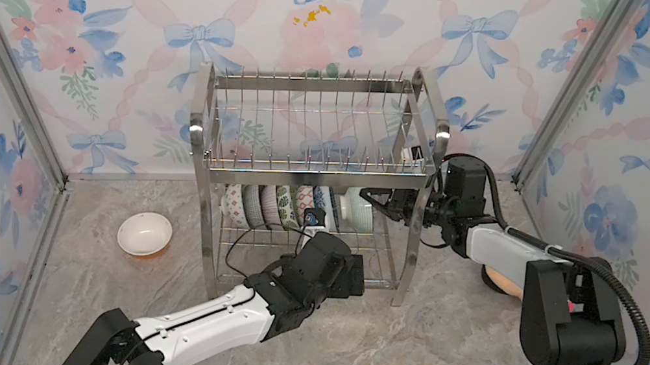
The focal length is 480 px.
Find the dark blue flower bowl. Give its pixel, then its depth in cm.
(253, 207), 102.2 cm
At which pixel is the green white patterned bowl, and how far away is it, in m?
(235, 216), 1.025 m
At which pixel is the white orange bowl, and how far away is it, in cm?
(148, 236), 108.4 cm
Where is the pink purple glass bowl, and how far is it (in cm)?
(271, 217), 102.5 cm
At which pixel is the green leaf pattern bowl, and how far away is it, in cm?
(285, 200), 101.9 cm
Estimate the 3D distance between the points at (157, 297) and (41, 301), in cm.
24.4
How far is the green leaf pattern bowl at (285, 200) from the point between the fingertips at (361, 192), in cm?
16.3
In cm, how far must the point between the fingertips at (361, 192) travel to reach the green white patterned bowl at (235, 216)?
26.7
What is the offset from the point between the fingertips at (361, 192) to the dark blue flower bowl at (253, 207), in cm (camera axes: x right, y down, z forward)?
-21.3, 2.5, 7.1
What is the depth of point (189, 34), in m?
0.984
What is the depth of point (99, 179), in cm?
123.2
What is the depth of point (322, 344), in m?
0.950
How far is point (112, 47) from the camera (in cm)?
100.0
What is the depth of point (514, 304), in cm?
99.3
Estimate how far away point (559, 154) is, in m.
1.130
